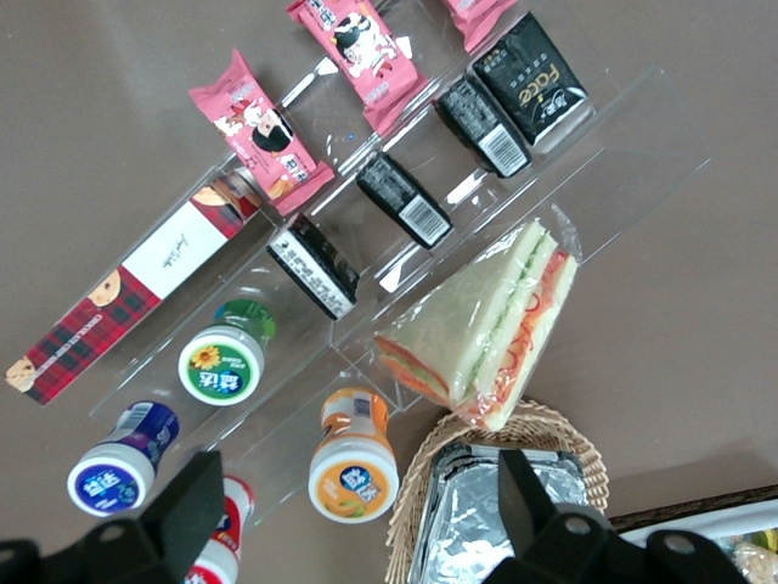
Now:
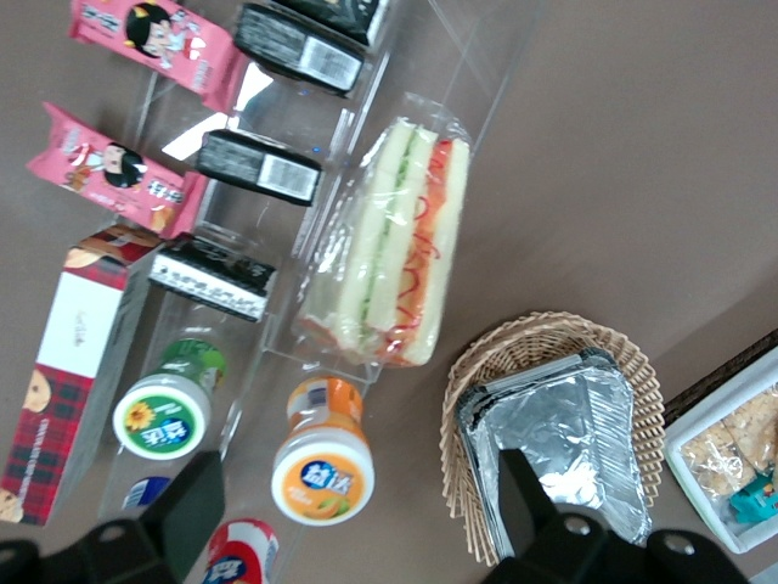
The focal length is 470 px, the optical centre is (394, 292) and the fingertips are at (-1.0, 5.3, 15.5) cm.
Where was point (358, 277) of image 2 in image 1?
[477, 344]
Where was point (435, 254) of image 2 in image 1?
[530, 346]
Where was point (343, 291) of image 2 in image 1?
[465, 352]
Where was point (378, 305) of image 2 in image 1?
[486, 374]
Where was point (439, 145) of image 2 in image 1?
[556, 254]
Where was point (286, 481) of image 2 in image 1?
[326, 472]
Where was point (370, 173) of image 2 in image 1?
[504, 257]
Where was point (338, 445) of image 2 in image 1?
[382, 461]
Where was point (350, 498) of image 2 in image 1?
[368, 507]
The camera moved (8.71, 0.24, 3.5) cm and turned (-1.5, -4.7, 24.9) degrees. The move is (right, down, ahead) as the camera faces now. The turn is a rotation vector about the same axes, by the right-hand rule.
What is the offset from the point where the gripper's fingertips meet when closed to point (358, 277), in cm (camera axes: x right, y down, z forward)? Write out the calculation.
Same point in image 1: (477, 344)
Lens distortion: small
With the camera's turn undone = (477, 344) rotated by (1.5, 4.7, -24.9) degrees = (528, 284)
Disparity in x = 528 - 358 = 170 px
Pixels from centre = 528 - 394 = 134 px
Depth = (focal length * move right - pixels from centre * move ahead) / disparity = (470 * 8.71 - 134 * 3.5) / 170 = (4093.7 - 469) / 170 = 3624.7 / 170 = 21.3 cm
Right of the camera = (x - centre x) * depth / focal length = (358 - 394) * 21.3 / 470 = -1.6 cm
Down from the camera = (y - centre y) * depth / focal length = (277 - 292) * 21.3 / 470 = -0.7 cm
From the fingertips = (right, down, depth) - fingertips = (-1.6, -0.7, 21.3) - (-1.0, 5.3, 15.5) = (-0.6, -6.0, 5.8) cm
Is that point where the fingertips would close? no
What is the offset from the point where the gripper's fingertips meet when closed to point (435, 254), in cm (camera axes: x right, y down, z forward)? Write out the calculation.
Same point in image 1: (530, 346)
Lens distortion: small
With the camera's turn undone = (530, 346) rotated by (1.5, 4.7, -24.9) degrees = (579, 263)
Disparity in x = 579 - 435 = 144 px
Pixels from centre = 579 - 394 = 185 px
Depth = (focal length * move right - pixels from centre * move ahead) / disparity = (470 * 8.71 - 185 * 3.5) / 144 = (4093.7 - 647.5) / 144 = 3446.2 / 144 = 23.9 cm
Right of the camera = (x - centre x) * depth / focal length = (435 - 394) * 23.9 / 470 = 2.1 cm
Down from the camera = (y - centre y) * depth / focal length = (254 - 292) * 23.9 / 470 = -1.9 cm
From the fingertips = (right, down, depth) - fingertips = (2.1, -1.9, 23.9) - (-1.0, 5.3, 15.5) = (3.1, -7.2, 8.4) cm
Is that point where the fingertips would close? no
